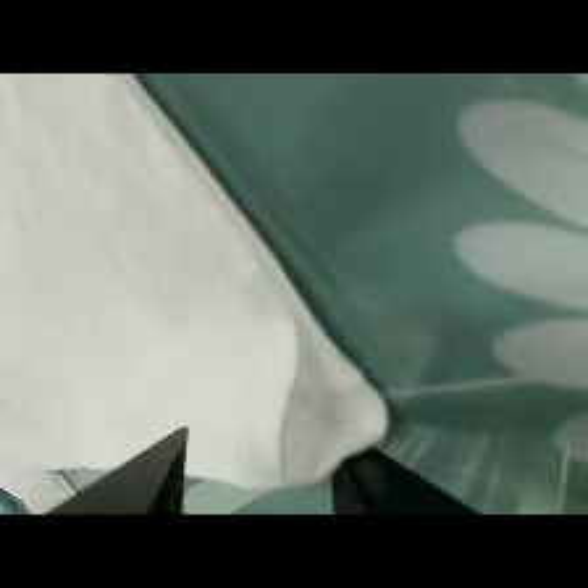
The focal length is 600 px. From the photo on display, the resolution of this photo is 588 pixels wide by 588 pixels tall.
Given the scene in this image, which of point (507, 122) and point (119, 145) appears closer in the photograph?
point (507, 122)

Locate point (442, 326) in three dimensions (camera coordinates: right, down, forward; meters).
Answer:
(0.041, 0.000, 0.133)

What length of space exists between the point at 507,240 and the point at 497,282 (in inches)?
0.40

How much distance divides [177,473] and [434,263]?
0.312 ft

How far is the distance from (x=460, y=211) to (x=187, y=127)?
0.218ft

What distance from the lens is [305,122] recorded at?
0.396 feet

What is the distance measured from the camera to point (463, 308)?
126mm

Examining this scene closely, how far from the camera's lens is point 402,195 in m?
0.117

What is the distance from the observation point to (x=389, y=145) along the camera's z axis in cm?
11.2

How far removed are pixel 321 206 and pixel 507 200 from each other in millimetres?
40

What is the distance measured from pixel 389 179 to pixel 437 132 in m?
0.014

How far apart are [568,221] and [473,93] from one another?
0.026 meters

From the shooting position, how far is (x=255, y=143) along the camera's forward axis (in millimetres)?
132

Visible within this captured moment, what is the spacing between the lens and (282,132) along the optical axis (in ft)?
0.413

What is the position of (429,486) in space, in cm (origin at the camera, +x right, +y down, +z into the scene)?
(4.2, 3.8, 14.4)

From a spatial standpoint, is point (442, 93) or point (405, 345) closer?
point (442, 93)

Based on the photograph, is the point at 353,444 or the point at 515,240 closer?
the point at 515,240

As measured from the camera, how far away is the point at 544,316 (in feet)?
0.377

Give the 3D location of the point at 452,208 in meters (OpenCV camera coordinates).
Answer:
(0.037, -0.022, 0.112)

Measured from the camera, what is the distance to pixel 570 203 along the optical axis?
0.322 ft

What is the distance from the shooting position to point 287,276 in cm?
15.3
